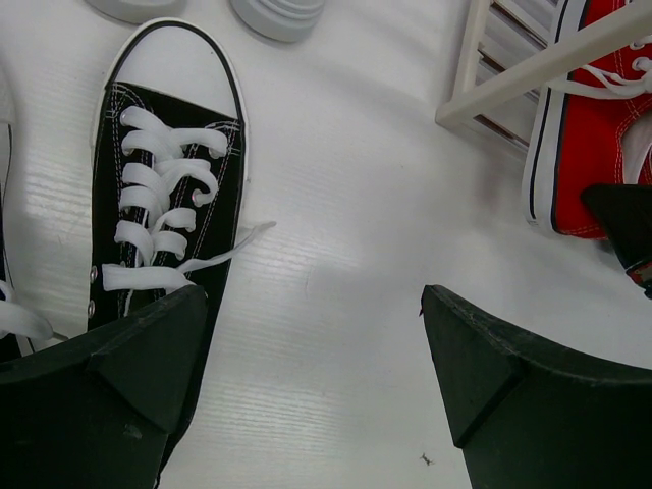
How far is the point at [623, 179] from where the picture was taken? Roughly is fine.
Close to 286 mm.
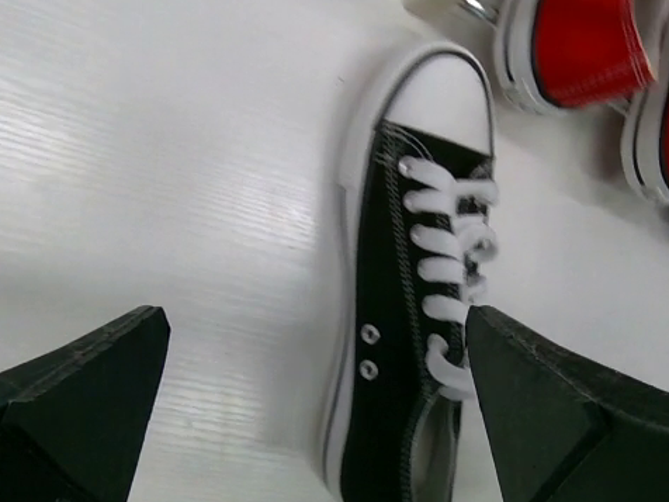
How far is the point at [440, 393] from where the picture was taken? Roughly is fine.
Close to 246 mm.
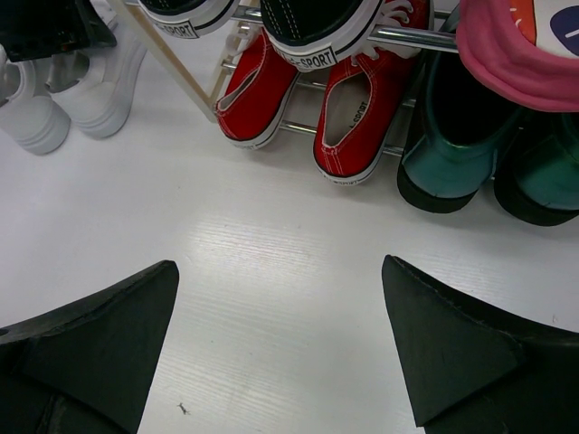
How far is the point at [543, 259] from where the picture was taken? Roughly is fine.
Close to 334 mm.
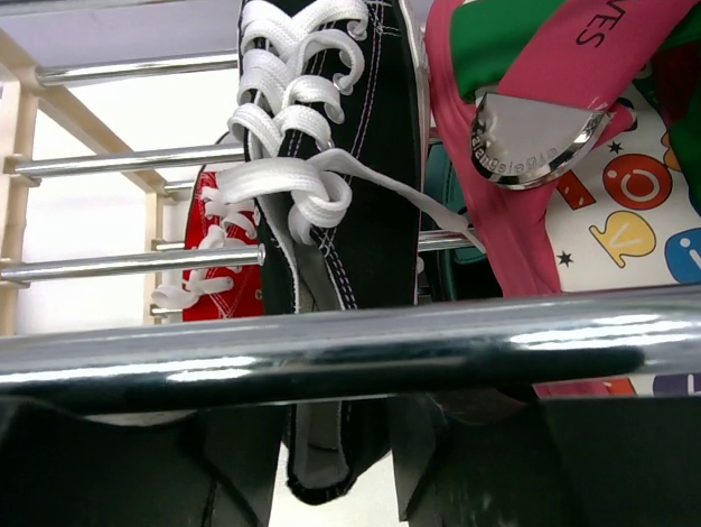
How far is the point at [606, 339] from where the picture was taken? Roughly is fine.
Close to 74 mm.
